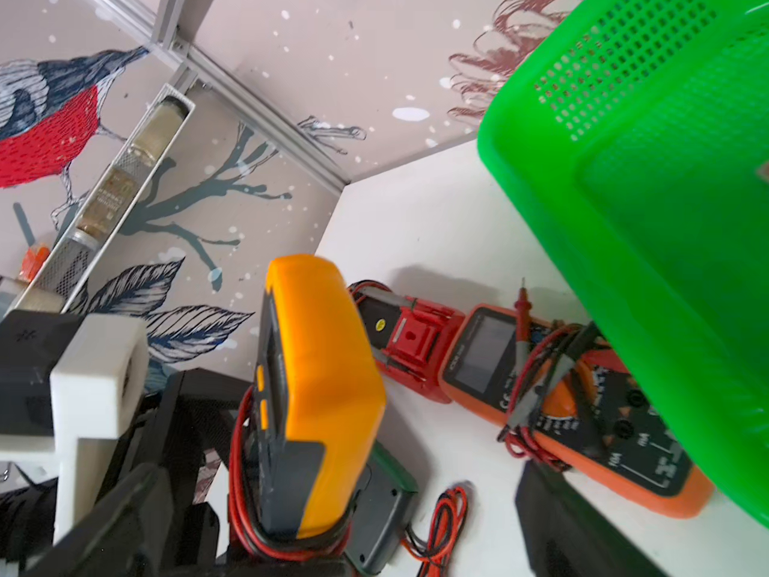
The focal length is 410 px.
* **the green basket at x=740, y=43 lateral displacement from the fingertips:** 32 cm right.
* **camera-to-green basket distance:** 32 cm.
* **gripper tip distance to the yellow-and-black multimeter:** 3 cm.
* **EE vertical move in image to aim at the green basket:** Up.
